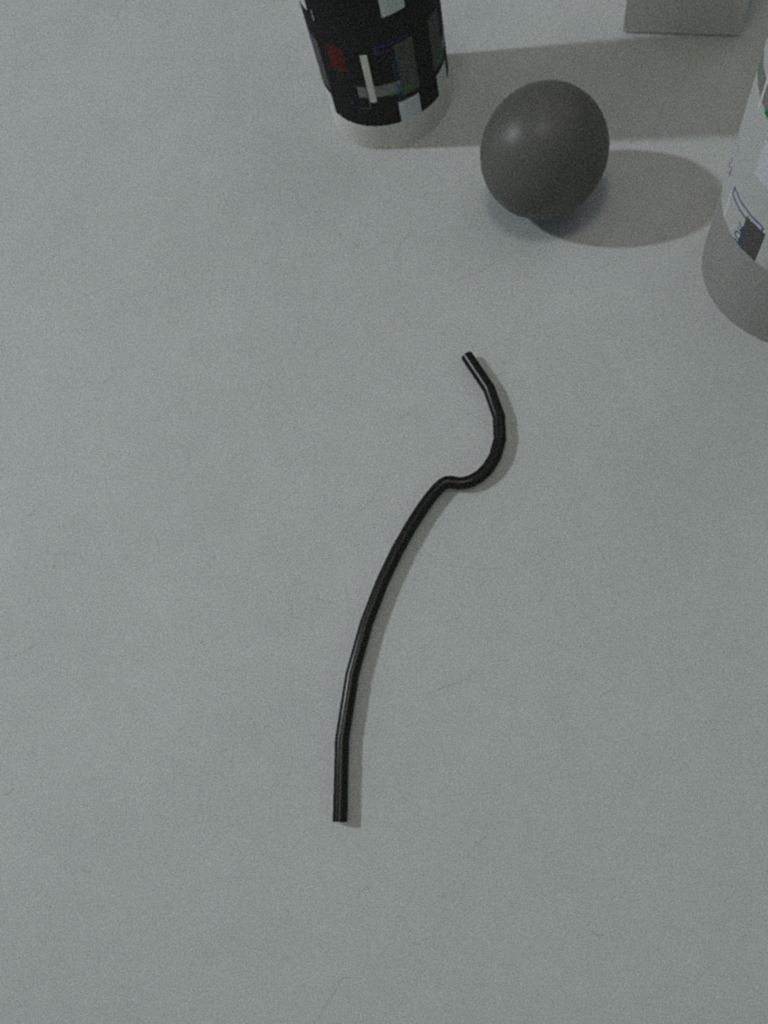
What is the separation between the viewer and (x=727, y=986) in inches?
9.89

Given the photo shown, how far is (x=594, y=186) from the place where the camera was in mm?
342

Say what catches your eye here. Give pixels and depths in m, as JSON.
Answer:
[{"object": "ball", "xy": [544, 149], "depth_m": 0.322}]

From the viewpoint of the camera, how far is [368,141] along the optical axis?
400 millimetres

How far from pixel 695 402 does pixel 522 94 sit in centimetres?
14.9

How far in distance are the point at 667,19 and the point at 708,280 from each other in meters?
0.154

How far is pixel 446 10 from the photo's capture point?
1.411 ft

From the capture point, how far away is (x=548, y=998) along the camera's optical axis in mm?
259

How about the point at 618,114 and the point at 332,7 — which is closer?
the point at 332,7

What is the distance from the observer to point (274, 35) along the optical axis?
0.448 m

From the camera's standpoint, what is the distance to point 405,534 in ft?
1.049

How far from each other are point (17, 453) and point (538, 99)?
0.939ft

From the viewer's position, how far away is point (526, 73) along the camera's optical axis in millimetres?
403

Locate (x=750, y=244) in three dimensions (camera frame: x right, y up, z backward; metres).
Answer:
(0.139, 0.101, -0.293)

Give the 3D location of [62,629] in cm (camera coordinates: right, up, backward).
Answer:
(-14.0, -5.1, -33.9)

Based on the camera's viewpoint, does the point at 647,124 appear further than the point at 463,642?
Yes

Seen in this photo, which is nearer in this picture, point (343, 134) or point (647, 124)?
point (647, 124)

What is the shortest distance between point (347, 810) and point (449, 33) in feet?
1.309
